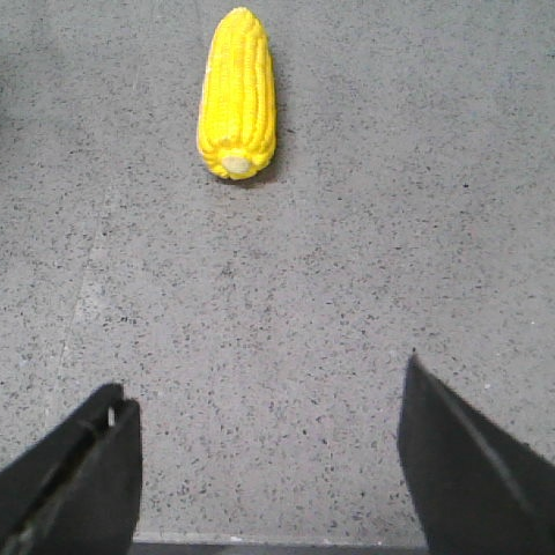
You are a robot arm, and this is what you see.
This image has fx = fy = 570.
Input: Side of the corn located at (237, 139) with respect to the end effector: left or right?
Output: left
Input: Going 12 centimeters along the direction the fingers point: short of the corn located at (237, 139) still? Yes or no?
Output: Yes
